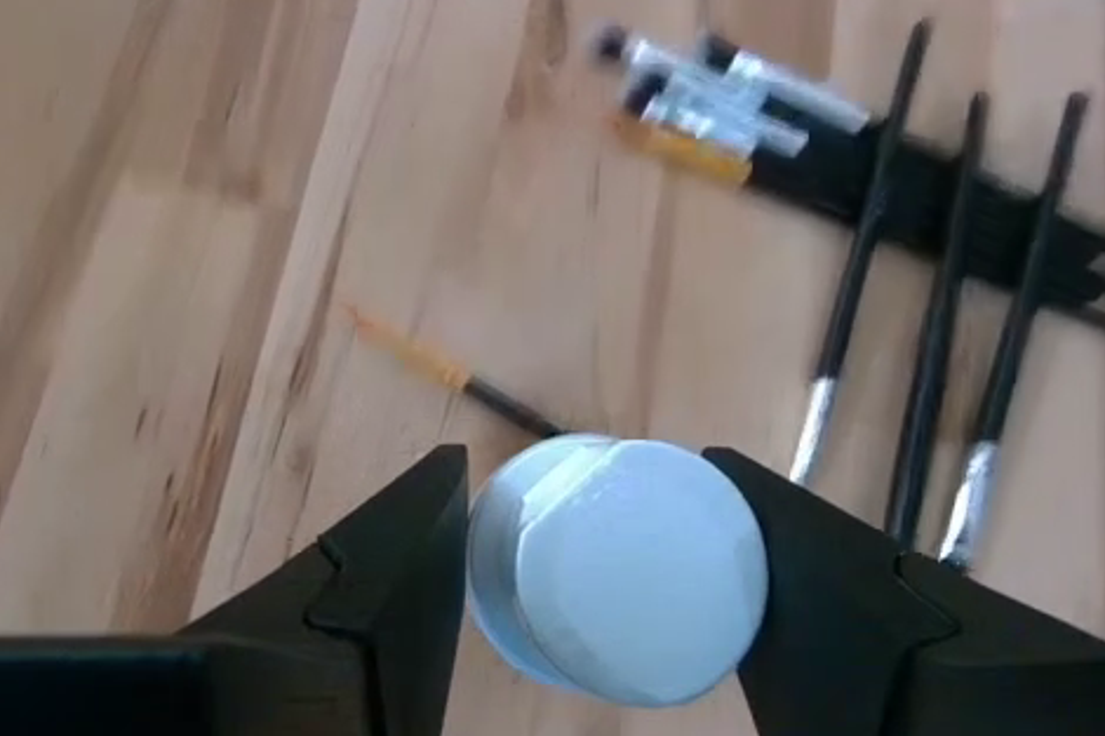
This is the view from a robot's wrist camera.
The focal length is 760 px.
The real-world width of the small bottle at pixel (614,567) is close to 3 cm.
